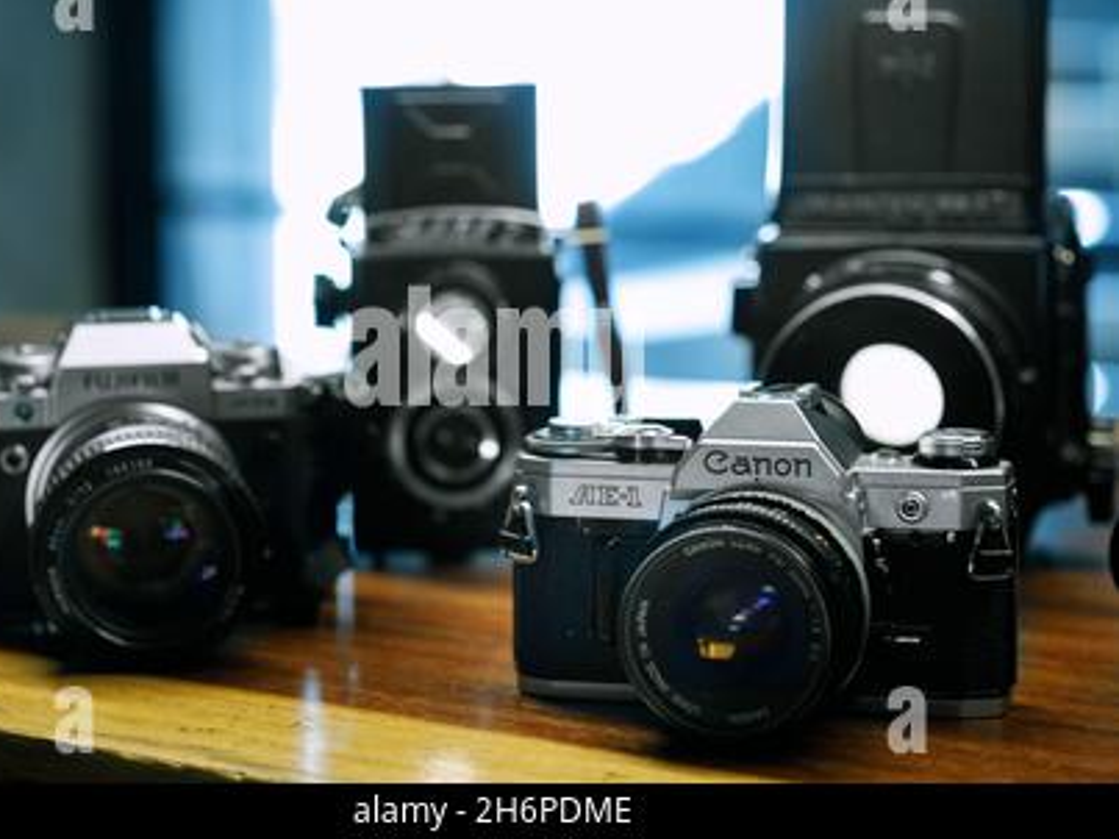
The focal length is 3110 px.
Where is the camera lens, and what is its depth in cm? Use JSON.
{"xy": [901, 348], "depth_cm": 105.5}
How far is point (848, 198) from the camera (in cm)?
111.9
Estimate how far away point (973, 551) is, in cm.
88.9
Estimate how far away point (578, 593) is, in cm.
93.0
